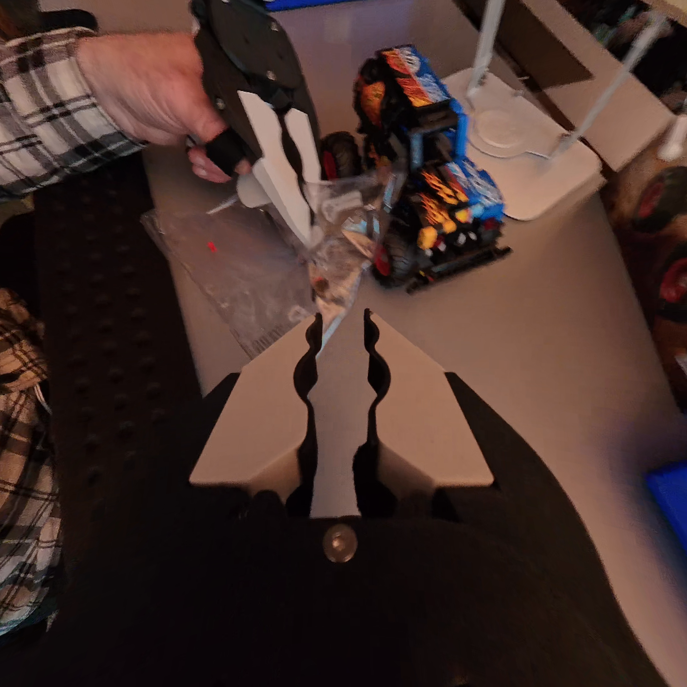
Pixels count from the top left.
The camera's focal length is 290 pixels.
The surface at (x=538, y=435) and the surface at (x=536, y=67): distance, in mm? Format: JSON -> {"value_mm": 516}
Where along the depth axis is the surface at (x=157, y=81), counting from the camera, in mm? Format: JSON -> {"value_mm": 199}
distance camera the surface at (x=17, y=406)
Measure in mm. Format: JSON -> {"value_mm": 248}
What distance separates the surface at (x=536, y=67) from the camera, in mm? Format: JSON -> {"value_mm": 413}
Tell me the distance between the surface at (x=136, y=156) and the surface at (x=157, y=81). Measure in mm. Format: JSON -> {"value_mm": 126}
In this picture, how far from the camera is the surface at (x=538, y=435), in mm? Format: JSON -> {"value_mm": 243}
